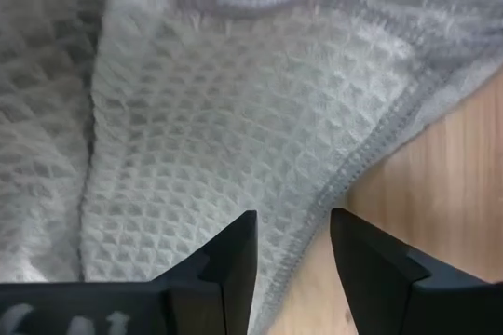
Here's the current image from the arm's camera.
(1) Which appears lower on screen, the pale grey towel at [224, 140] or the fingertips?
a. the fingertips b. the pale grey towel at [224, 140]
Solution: a
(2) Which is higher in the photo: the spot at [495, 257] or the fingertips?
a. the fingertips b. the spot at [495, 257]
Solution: a
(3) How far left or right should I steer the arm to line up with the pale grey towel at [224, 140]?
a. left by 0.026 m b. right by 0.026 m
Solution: a
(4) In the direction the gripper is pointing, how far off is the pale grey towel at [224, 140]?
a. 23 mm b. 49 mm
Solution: a
